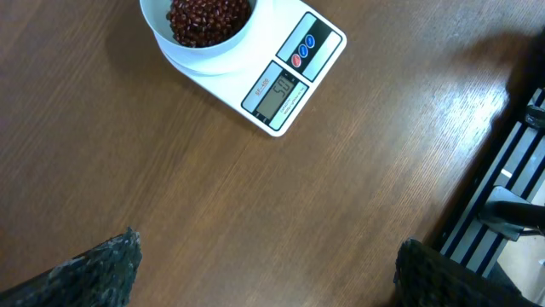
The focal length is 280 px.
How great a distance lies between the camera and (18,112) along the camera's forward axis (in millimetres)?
360

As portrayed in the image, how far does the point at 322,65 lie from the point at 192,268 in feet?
0.976

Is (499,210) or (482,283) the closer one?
(482,283)

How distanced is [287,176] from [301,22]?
0.187 meters

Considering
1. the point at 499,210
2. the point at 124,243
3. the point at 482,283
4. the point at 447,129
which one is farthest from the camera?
the point at 447,129

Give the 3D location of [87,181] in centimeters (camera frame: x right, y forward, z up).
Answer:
(-23.9, 35.3, -3.5)

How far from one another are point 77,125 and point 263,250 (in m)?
0.288

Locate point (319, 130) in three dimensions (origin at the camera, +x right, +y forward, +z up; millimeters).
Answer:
(58, 348, 29)

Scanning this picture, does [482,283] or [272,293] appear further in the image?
[272,293]

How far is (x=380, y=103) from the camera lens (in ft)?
1.140

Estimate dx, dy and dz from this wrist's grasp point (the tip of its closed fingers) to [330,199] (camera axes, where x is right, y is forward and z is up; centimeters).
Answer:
(7.2, 24.8, -2.2)

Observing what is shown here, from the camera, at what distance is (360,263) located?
33.8 cm

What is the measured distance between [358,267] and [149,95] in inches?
13.43

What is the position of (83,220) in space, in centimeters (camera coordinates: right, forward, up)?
(-24.3, 35.0, -8.5)

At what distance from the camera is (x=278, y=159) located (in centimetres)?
34.7

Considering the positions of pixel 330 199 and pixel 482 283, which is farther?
pixel 330 199

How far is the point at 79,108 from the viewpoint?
358 millimetres

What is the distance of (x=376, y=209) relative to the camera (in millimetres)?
341

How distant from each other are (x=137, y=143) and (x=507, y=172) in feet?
1.486

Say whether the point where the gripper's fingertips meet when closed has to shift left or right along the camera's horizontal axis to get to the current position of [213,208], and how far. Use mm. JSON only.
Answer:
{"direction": "left", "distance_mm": 74}

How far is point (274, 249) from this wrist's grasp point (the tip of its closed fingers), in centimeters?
26.1

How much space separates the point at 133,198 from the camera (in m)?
0.350

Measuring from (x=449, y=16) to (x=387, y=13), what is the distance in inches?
3.08

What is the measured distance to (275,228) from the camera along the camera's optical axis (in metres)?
0.343

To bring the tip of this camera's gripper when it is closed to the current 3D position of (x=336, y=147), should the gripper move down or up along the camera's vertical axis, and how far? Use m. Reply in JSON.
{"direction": "up", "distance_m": 0.041}

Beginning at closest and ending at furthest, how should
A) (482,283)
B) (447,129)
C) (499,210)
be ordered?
(482,283), (499,210), (447,129)

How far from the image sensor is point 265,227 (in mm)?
344
